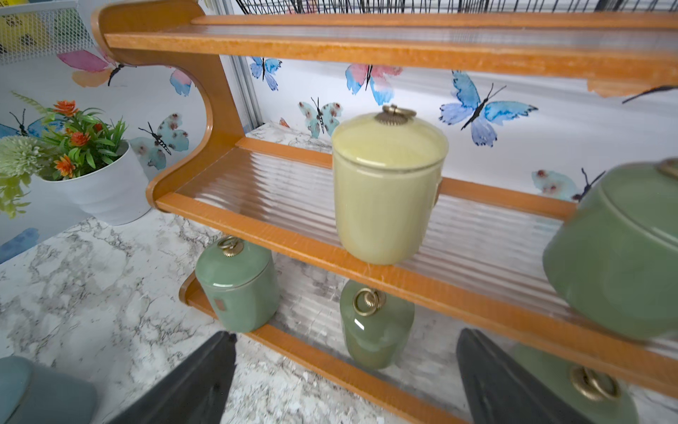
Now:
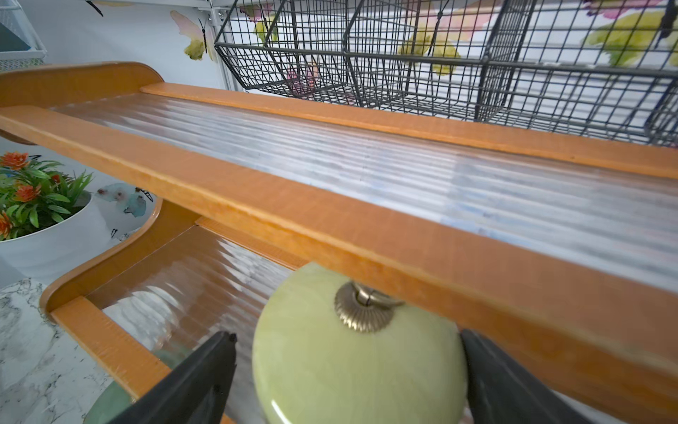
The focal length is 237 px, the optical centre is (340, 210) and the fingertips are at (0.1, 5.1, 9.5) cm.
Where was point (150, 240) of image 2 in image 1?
[207, 155]
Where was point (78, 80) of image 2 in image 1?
[152, 12]
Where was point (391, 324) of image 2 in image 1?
[407, 122]
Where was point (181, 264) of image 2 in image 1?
[230, 175]
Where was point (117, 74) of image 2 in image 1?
[174, 8]
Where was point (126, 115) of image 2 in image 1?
[193, 31]
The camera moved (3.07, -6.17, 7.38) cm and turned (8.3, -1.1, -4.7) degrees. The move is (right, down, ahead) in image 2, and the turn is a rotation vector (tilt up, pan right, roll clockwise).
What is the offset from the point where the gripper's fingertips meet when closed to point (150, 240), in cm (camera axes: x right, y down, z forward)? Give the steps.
Same point in image 1: (207, 155)
Lens distortion: small
Corrected for the turn = (207, 155) rotated by (-8.3, 1.1, 4.7) degrees = (220, 181)
Shift in x = 220 - 150 = 70 px
Pixels from centre = 220 - 340 = -120 px
Depth = (focal length * move right - pixels from centre * move ahead) / shift = (237 * 3.07 - (-120) * 7.38) / 70 = (727.59 - (-885.6)) / 70 = 1613.19 / 70 = 23.0 cm
Right of the camera ≈ -18.5 cm
Down from the camera ≈ 2.7 cm
Offset = (right, down, depth) - fingertips = (-18.5, 2.7, 23.0) - (0.1, 5.1, 9.5) = (-18.6, -2.4, 13.5) cm
Between the fingers? no
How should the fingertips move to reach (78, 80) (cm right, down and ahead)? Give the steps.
Same point in image 1: (152, 12)
Lens distortion: small
Corrected for the turn = (152, 12) rotated by (-8.3, 1.1, 4.7) degrees = (191, 54)
Shift in x = 191 - 78 = 113 px
Pixels from centre = 191 - 340 = -149 px
Depth = (focal length * move right - pixels from centre * move ahead) / shift = (237 * 3.07 - (-149) * 7.38) / 113 = (727.59 - (-1099.62)) / 113 = 1827.21 / 113 = 16.2 cm
Right of the camera ≈ -18.0 cm
Down from the camera ≈ -8.3 cm
Offset = (right, down, depth) - fingertips = (-18.0, -8.3, 16.2) - (0.1, 5.1, 9.5) = (-18.1, -13.4, 6.7) cm
Between the fingers? no
